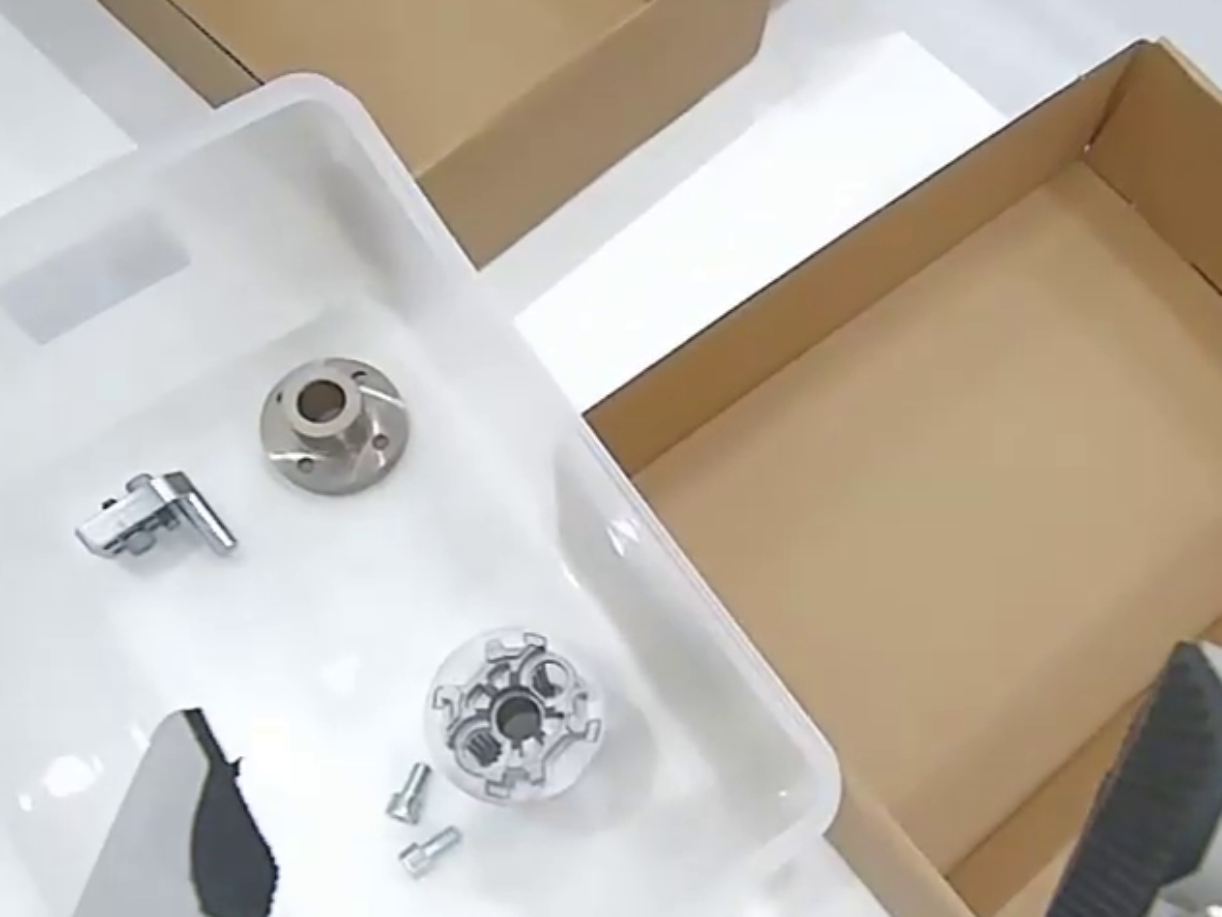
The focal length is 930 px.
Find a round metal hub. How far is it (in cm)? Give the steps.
Pixel: (337, 422)
Edges: (260, 426), (408, 426)
Apparent span = 408 - 260 = 148 px
True span ≈ 5.7 cm
Distance = focal length · true span / apparent span = 930 · 5.7 / 148 = 35.8 cm
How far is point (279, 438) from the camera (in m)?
0.358
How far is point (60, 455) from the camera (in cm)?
35.4
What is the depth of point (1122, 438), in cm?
40.6
